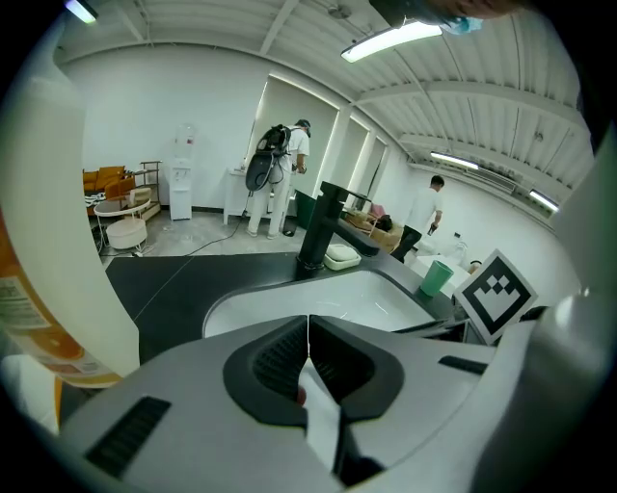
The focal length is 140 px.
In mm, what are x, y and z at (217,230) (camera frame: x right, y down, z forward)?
(-1348, -195, 1943)

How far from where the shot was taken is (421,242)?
3714mm

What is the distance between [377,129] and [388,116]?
0.495m

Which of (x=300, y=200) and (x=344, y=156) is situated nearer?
(x=300, y=200)

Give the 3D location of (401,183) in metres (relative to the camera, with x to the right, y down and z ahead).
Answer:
(3.356, -2.192, 4.536)

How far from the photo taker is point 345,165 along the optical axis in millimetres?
3432

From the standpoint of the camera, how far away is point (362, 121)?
9.410ft

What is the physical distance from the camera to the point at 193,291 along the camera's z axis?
192 mm

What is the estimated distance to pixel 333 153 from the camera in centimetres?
303.2

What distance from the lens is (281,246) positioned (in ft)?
6.895

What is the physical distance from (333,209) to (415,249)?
5484 mm

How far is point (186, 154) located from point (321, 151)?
2.628 m

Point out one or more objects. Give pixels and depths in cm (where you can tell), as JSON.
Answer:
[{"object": "black worktop", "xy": [183, 280], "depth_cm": 19.9}, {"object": "large white bottle", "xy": [58, 241]}]

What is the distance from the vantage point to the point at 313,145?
282.3cm

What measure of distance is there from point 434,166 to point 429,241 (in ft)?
8.307

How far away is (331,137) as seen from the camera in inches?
112.94

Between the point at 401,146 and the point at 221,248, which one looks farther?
the point at 401,146
